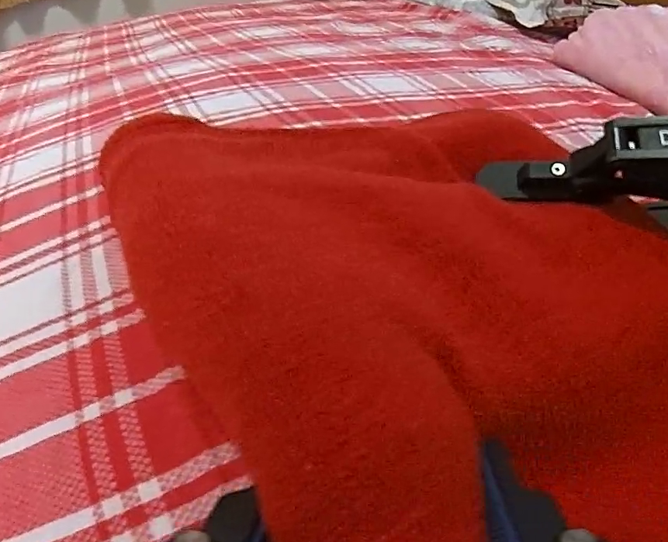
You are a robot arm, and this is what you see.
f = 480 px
> I want to know how far point 282,381 is from the camera.
A) 4 in
B) 9 in
A)
> Camera distance of point 199,375?
A) 3 in
B) 5 in
C) 7 in
D) 2 in
B)
> Say whether point 53,108 sits closer to the lens than point 138,15 does.
A) Yes
B) No
A)
> distance from camera to point 538,388?
A) 2 in
B) 3 in
C) 5 in
C)
> Give me the range from the camera to point 81,541.
A) 7 in
B) 5 in
B)
> Point 138,15 to point 282,381, how far?
A) 126 in
B) 201 in
C) 80 in
D) 50 in
C)
> Distance from point 538,388 to point 53,108?
A) 20 in
B) 31 in
A)
> Give the depth of point 401,404 relative to the camera.
4 in
